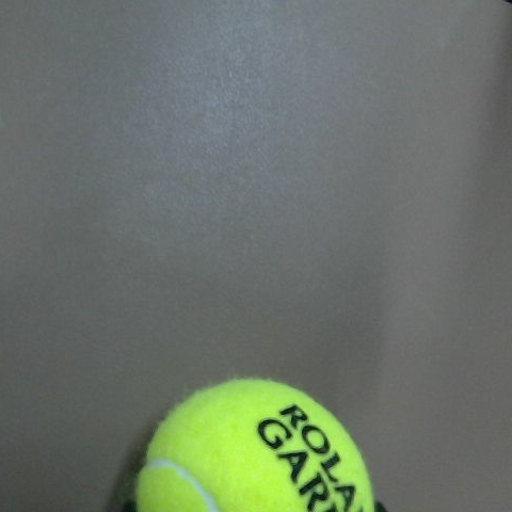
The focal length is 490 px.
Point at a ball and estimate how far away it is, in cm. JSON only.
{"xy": [249, 445], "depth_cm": 13.3}
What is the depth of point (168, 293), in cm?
18.6
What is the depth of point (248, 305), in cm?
19.1
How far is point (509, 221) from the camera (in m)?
0.219
